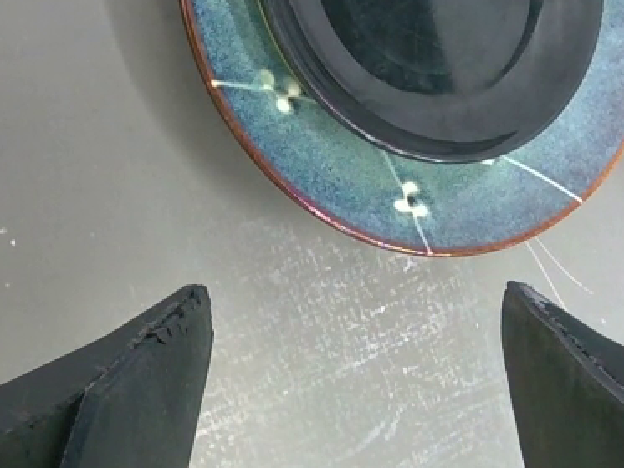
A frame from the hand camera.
- Find the distance between pixel 434,206 and the camera. I need it in centimetres. Return JSON.
- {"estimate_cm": 25.6}
- Find the distance between pixel 46,346 and the camera. I need it in centimetres. Return JSON.
- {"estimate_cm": 24.1}
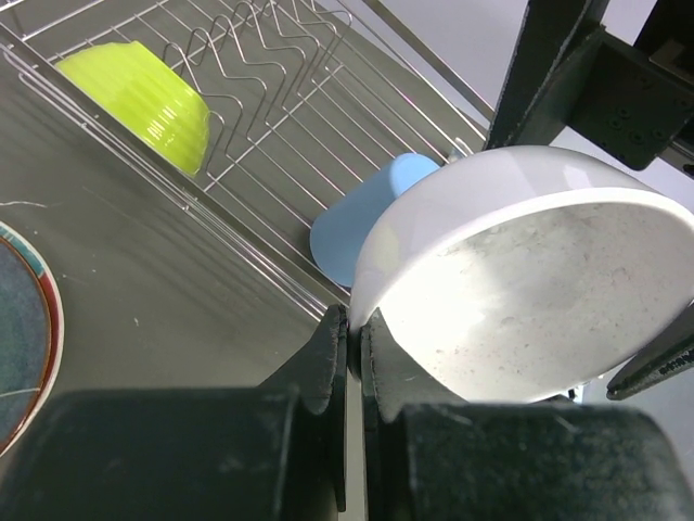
- Find the distance between pixel 53,100 and the camera. I need it in centimetres. Return JSON.
- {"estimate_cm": 37.1}
- Find the distance between pixel 412,212 and the camera. I need it in centimetres. Return JSON.
- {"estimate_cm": 11.7}
